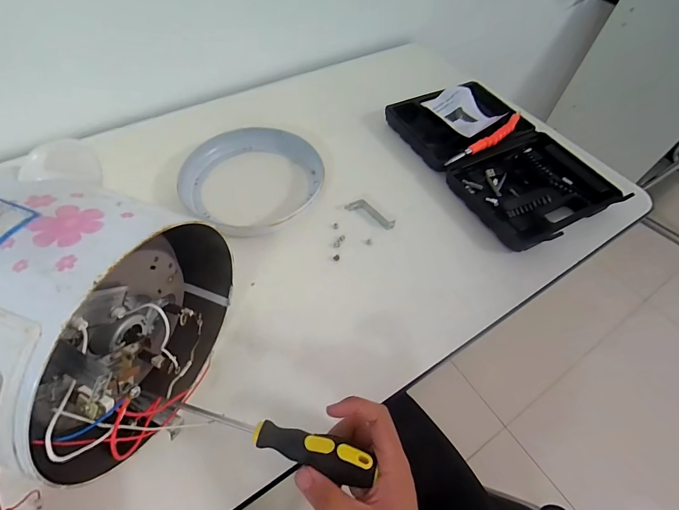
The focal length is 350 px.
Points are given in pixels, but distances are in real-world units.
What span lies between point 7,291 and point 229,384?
0.728 feet

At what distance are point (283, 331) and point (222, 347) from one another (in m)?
0.069

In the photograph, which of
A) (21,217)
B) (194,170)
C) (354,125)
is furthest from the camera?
(354,125)

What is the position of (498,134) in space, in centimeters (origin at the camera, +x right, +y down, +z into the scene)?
(24.6, -18.5, 53.8)

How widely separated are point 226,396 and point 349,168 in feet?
1.204

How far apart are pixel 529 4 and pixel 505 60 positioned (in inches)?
5.64

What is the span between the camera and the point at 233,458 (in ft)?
1.092

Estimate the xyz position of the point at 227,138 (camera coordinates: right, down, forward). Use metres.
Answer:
(-0.179, -0.186, 0.556)

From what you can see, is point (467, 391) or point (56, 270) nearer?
point (56, 270)

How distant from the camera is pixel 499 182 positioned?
531 mm

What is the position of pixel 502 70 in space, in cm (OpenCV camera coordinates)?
(51.4, -57.8, 109.9)

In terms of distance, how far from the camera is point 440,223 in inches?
19.63

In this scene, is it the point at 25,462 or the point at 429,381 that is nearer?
the point at 25,462

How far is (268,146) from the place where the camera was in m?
0.567

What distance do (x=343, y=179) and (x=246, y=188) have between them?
14.7 cm

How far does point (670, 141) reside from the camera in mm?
937

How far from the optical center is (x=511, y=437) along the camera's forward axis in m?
0.972

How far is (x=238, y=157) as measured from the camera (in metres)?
0.560

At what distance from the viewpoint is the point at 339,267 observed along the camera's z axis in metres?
0.455

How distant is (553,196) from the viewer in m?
0.500

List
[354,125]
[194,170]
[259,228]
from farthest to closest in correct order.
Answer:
[354,125]
[194,170]
[259,228]

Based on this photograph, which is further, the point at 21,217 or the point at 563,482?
the point at 563,482

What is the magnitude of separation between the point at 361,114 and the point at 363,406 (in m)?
0.486
